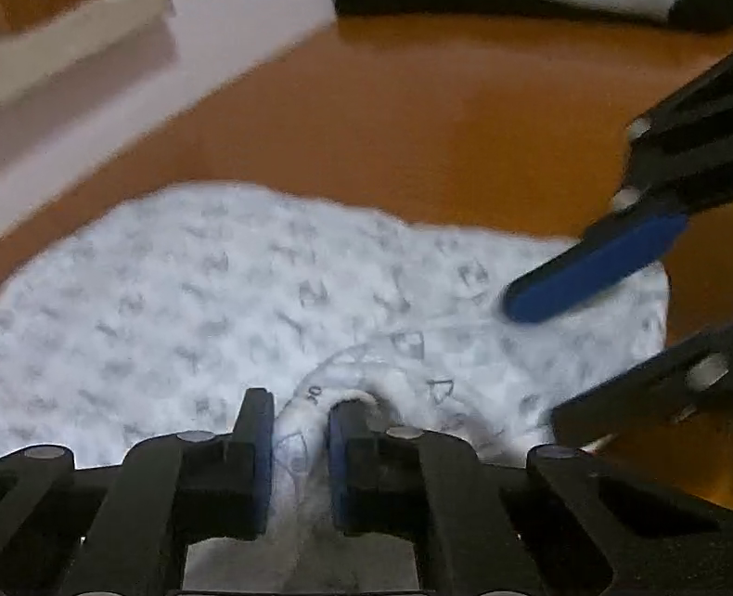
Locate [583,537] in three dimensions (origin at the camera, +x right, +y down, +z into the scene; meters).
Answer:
(0.024, 0.026, 0.069)

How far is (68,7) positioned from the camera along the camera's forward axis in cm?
39.7

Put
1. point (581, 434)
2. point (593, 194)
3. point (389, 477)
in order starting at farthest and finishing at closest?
point (593, 194)
point (581, 434)
point (389, 477)

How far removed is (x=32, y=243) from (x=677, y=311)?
35.2cm

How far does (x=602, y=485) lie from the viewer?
0.08 m

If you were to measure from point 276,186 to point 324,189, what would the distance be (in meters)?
0.03

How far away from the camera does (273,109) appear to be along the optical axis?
0.49 m

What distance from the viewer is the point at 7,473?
0.254 feet

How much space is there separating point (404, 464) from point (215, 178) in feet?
1.12

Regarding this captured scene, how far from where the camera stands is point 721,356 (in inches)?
5.54

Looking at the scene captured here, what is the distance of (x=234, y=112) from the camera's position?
498 millimetres

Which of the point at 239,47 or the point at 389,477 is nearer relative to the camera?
the point at 389,477

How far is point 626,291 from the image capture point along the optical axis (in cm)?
20.2

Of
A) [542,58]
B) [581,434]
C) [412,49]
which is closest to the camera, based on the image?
[581,434]

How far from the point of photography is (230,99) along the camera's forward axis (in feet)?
1.72

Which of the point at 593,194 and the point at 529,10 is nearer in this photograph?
the point at 593,194

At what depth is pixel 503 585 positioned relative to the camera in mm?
64

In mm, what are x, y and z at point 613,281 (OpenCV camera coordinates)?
(74, -4, 199)

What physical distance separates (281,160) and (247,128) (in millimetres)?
65

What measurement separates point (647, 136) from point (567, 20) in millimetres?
426

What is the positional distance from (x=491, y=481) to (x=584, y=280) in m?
0.12

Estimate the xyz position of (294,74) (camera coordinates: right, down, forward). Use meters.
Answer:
(-0.058, -0.182, 0.545)

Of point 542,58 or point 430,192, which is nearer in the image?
point 430,192
